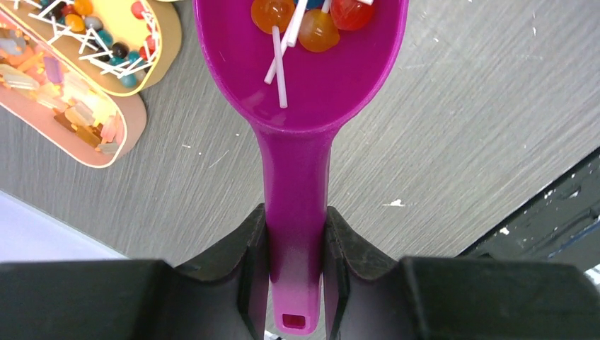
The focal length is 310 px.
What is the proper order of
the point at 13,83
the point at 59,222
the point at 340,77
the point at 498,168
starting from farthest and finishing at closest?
the point at 59,222 > the point at 13,83 > the point at 498,168 > the point at 340,77

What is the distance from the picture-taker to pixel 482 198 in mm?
313

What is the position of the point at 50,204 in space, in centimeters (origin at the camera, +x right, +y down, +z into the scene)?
(-37.3, 4.8, 45.2)

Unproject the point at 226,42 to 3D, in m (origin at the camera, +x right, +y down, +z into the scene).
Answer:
(-0.023, -0.040, 0.093)

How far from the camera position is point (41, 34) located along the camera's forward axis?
10.79 inches

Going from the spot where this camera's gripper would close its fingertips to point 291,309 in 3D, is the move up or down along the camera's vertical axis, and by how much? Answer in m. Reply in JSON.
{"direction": "down", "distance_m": 0.045}

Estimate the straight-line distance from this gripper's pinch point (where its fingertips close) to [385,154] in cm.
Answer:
18.8

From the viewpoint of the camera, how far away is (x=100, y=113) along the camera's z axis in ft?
1.121

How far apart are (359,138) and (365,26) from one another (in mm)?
220

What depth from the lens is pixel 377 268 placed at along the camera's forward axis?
72 mm

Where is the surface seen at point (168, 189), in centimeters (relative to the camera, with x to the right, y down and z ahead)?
(-16.8, 2.2, 39.1)

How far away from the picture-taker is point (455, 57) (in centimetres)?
25.6

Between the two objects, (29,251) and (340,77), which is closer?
(340,77)

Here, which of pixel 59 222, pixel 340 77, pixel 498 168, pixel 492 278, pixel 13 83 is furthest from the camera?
pixel 59 222

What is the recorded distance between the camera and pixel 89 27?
285mm

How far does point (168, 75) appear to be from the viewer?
314 millimetres

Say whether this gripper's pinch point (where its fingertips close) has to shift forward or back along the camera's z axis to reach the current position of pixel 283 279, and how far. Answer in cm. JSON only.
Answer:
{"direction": "back", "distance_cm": 2.0}

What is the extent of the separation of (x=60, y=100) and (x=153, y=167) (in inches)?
4.83

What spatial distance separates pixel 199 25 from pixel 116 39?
0.274m

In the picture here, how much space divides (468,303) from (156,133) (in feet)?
1.228

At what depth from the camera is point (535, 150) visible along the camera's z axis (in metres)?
0.279

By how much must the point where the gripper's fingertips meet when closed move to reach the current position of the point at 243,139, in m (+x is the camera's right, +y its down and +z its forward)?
(-0.060, -0.054, 0.185)

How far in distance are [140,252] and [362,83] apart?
0.482m

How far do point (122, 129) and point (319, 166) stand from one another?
12.19 inches

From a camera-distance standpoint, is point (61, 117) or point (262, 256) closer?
point (262, 256)

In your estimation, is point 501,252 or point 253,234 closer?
point 253,234

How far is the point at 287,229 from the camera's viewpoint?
0.376ft
